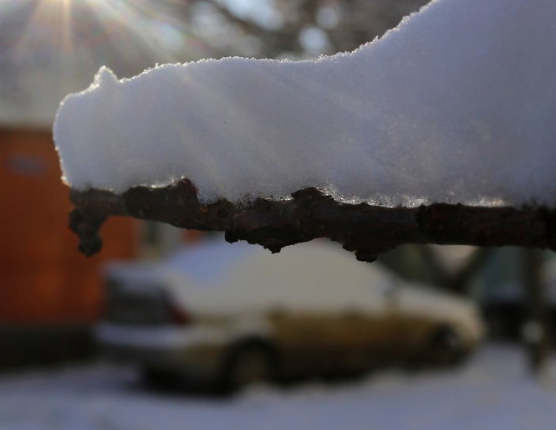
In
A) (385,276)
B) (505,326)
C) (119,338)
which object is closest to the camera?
(119,338)

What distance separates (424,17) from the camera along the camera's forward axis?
126 cm

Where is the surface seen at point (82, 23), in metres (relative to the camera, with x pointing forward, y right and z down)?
(8.89, -1.90, -1.86)

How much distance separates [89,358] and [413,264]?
706 cm

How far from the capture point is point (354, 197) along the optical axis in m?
1.20

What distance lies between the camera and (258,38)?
34.4ft

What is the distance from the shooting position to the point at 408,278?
55.6 ft

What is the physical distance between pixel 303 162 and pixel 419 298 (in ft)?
33.0

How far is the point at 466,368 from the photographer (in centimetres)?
1170

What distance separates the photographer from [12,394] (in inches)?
364

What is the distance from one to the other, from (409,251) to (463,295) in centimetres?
317

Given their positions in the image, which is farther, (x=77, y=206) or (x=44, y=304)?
(x=44, y=304)

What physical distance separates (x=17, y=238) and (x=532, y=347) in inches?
245

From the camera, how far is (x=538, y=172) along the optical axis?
1.19 metres

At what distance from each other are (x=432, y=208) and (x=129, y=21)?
8.19 meters

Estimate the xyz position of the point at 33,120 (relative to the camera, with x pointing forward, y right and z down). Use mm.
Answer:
(11294, -3013, -1153)

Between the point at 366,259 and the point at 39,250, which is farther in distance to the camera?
the point at 39,250

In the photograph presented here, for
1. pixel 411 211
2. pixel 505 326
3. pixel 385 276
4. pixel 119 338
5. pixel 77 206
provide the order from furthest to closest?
1. pixel 505 326
2. pixel 385 276
3. pixel 119 338
4. pixel 77 206
5. pixel 411 211

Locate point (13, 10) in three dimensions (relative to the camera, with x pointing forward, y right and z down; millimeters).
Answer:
(10201, -2960, -2287)

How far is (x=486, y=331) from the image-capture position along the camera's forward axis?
53.2ft

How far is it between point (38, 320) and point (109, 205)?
10.5 m

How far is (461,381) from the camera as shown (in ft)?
35.3
